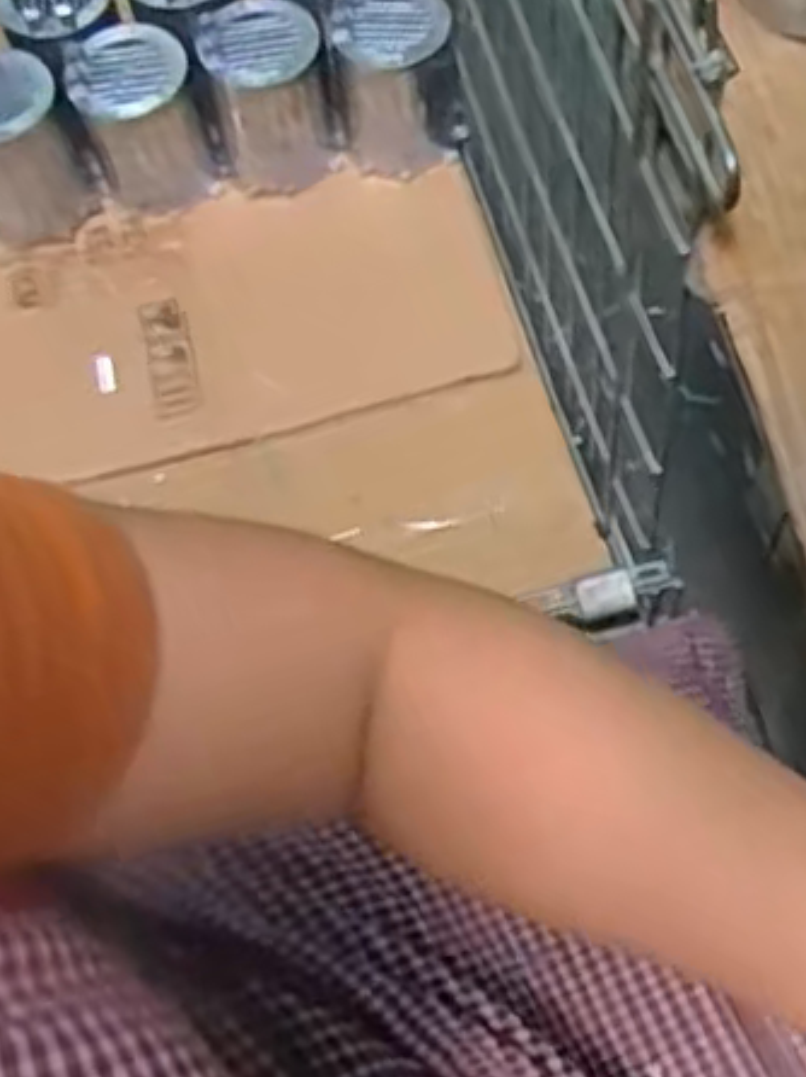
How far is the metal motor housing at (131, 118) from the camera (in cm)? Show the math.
Opposite edges: (113, 25), (164, 213)
True size ≈ 15.0 cm
Size in pixels = √((164 − 113)² + (213 − 25)²) = 195 px
Focal length ≈ 1380 px
Depth = focal length × true size / size in pixels = 1380 × 15.0 / 195 = 106.2 cm
